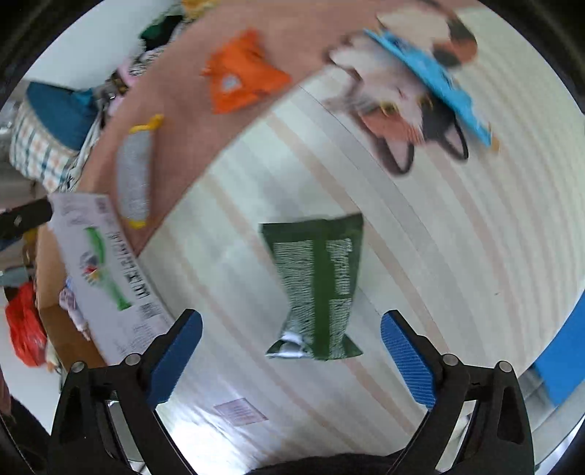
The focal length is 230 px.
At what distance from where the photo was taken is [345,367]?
210 millimetres

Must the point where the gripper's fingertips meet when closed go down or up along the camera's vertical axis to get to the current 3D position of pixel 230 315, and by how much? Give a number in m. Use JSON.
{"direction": "down", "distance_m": 0.037}

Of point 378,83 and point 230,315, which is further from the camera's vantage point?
point 230,315

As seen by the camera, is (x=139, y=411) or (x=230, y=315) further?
(x=230, y=315)

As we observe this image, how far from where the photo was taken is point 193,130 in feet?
0.687

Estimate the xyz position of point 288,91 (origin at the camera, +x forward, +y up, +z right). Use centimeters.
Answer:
(18.1, 15.2, -0.1)

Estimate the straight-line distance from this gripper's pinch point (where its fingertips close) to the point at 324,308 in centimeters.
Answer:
4.5

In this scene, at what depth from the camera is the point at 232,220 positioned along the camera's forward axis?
0.214 meters

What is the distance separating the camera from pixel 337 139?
0.180 metres

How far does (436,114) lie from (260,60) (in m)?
0.175

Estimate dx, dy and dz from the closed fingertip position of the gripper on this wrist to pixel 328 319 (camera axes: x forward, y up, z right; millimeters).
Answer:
(35, -18, 29)

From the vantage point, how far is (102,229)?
198 mm

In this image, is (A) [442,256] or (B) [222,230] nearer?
(A) [442,256]

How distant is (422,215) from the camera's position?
17.3 cm

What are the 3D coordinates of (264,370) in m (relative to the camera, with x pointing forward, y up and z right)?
(0.234, -0.143, -0.029)

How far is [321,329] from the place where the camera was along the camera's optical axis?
165 mm

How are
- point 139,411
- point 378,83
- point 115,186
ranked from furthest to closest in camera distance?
point 115,186
point 378,83
point 139,411

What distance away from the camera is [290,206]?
0.199 meters

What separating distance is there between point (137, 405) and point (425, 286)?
0.721ft

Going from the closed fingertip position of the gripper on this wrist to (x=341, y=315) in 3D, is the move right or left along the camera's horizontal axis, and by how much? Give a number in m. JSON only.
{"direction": "right", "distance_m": 0.039}

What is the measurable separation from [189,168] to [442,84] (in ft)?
0.886

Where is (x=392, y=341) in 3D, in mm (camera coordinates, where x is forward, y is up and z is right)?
(94, -45, 49)

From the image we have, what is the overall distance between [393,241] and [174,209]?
0.228m

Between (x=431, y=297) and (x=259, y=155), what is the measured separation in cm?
21.2

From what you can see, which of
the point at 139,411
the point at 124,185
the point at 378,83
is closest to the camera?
the point at 139,411

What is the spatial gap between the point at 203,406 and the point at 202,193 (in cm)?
32.3

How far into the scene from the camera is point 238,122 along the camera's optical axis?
0.197 meters
